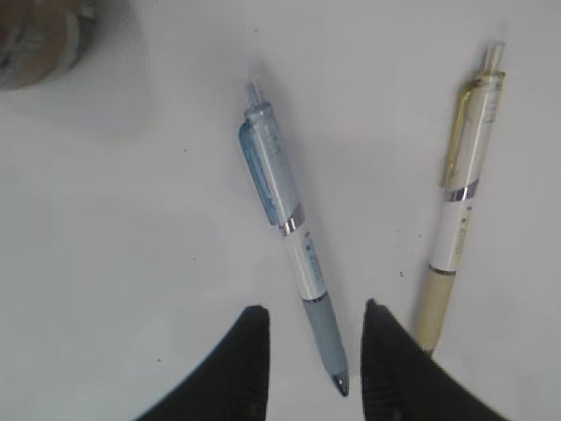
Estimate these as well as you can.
How far forward must the end effector still travel before its fingertips come level with the blue pen located at (290, 232)?
Answer:
8.0 centimeters from the fingertips.
How far should you strafe to line up with the yellowish pen located at (461, 206)?
Answer:
Roughly 6.1 centimeters to the right for the yellowish pen located at (461, 206).
What's the image-vertical offset of the yellowish pen located at (461, 206) from the gripper's line in the wrist camera?
Answer:
Jog 0.5 centimeters up.
From the fingertips, how far forward (along the gripper axis) is the yellowish pen located at (461, 206)?
Answer:
8.6 centimeters or so.
State the lateral offset of the blue pen located at (290, 232) with respect to the gripper tips.
Answer:
Approximately 1.1 centimeters to the left.
